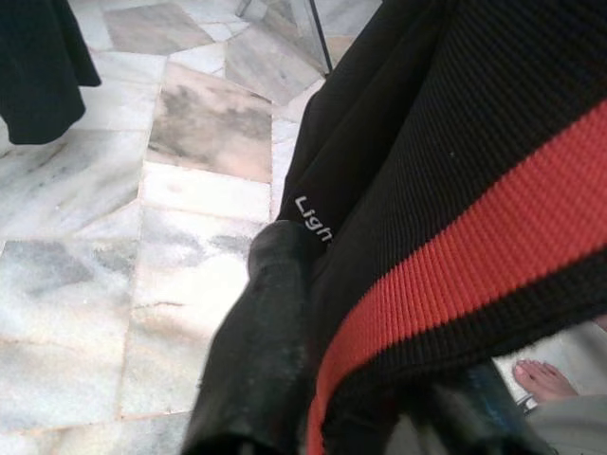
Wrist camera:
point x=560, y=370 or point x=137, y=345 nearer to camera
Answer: Point x=137, y=345
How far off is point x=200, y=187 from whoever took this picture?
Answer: 88.3 cm
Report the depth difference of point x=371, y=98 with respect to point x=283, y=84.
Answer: -101.2 cm
